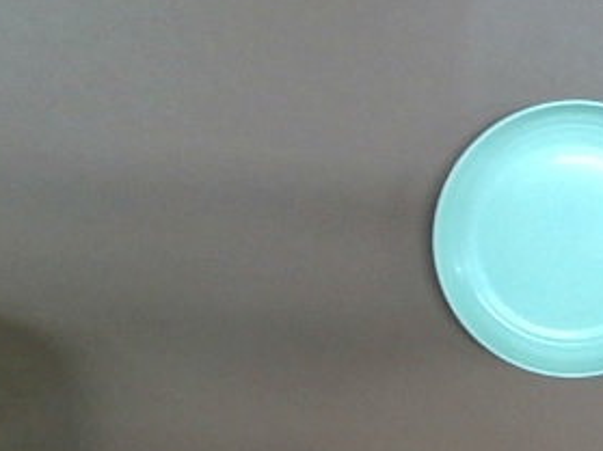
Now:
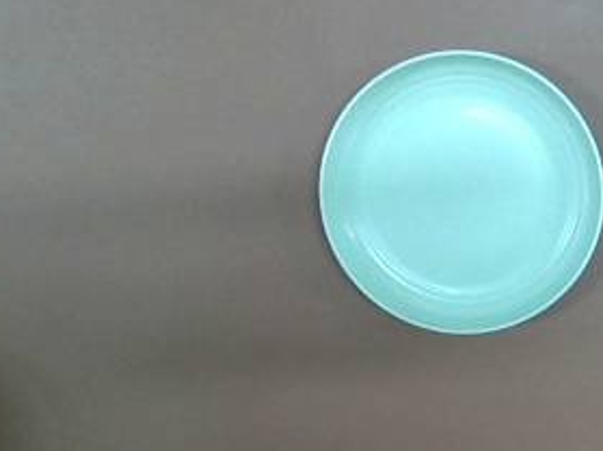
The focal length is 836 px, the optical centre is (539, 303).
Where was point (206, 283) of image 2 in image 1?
[303, 295]
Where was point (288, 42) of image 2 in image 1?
[423, 71]
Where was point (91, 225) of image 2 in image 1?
[199, 224]
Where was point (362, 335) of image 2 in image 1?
[449, 364]
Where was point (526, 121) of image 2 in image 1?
out of view
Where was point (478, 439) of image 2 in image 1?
out of view
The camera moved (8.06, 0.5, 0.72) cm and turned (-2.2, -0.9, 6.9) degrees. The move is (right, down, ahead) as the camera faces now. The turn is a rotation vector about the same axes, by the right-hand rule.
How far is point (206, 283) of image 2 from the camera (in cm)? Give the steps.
Same point in image 1: (303, 295)
Lens distortion: small
Without the rotation = (303, 295) rotated by (2.2, 0.9, -6.9) degrees = (316, 291)
Parallax in x = 316 - 206 = 110 px
Pixels from centre = 316 - 539 = -223 px
Depth = (focal length * move right - pixels from centre * move ahead) / parallax = (836 * 8.06 - (-223) * 0.72) / 110 = (6738.16 - (-160.56)) / 110 = 6898.72 / 110 = 62.7 cm
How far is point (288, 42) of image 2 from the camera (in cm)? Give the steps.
Same point in image 1: (423, 71)
Lens distortion: small
Without the rotation = (423, 71) rotated by (2.2, 0.9, -6.9) degrees = (406, 52)
Parallax in x = 406 - 288 = 118 px
Pixels from centre = 406 - 539 = -133 px
Depth = (focal length * move right - pixels from centre * move ahead) / parallax = (836 * 8.06 - (-133) * 0.72) / 118 = (6738.16 - (-95.76)) / 118 = 6833.92 / 118 = 57.9 cm
